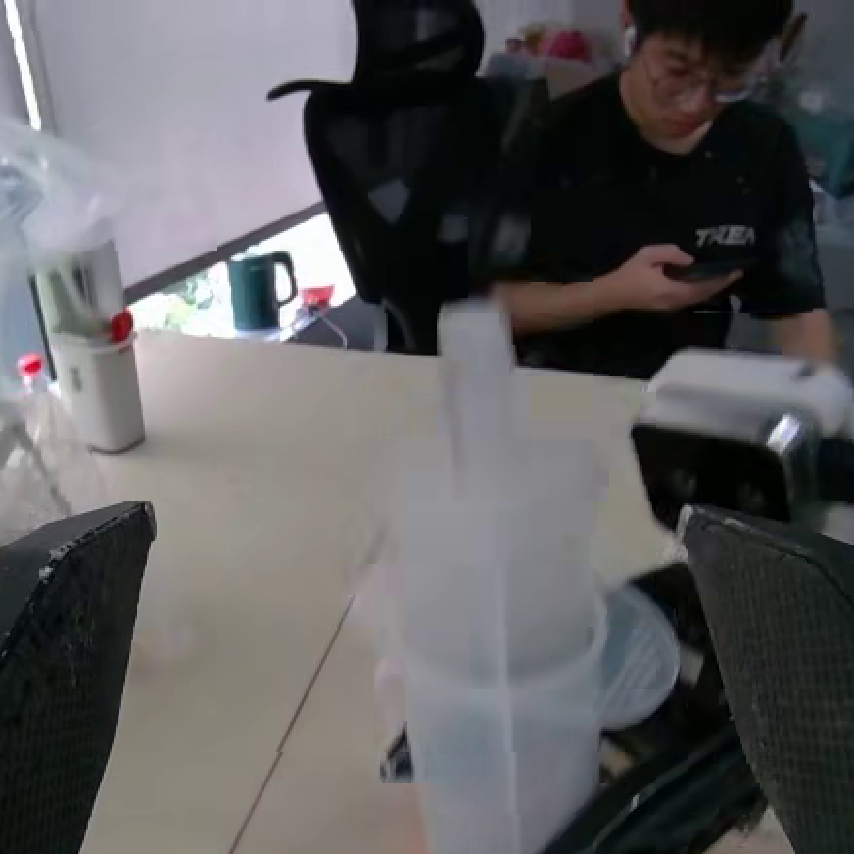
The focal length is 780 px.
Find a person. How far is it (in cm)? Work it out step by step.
Position in the image: (655, 177)
Endpoints: (490, 200), (810, 176)
Apparent span = √((810 - 490)² + (200 - 176)²) = 321 px
Physical span ≈ 43.5 cm
Distance from the camera = focal length × physical span / apparent span = 780 × 43.5 / 321 = 105.7 cm
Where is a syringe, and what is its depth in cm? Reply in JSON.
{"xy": [500, 647], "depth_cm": 13.9}
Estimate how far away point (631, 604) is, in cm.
19.0
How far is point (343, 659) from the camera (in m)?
0.439
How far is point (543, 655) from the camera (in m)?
0.143
